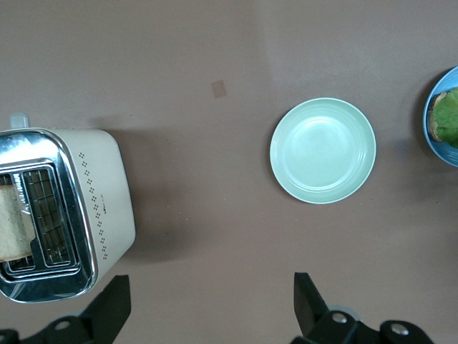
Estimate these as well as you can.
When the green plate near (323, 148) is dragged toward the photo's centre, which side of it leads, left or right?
left
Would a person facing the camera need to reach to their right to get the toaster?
yes
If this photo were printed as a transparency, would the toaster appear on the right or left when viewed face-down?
right
